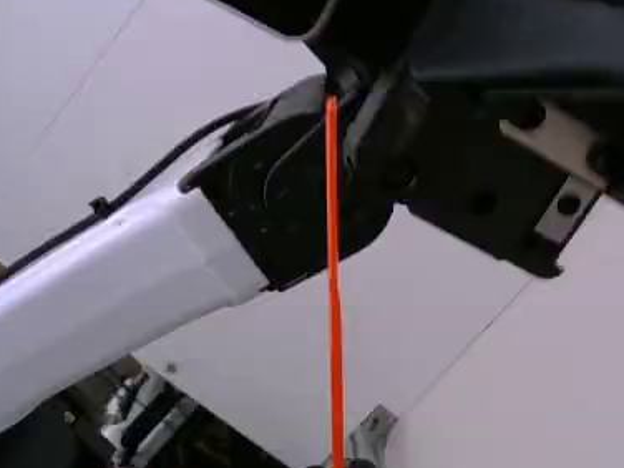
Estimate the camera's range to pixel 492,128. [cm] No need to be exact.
14 cm.

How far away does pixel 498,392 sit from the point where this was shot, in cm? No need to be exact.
Estimated at 76 cm.

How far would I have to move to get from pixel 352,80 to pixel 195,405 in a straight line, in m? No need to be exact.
I'd say 1.82 m.

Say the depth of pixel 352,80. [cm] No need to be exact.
The depth is 17 cm.

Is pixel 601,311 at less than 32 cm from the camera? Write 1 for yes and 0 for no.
0

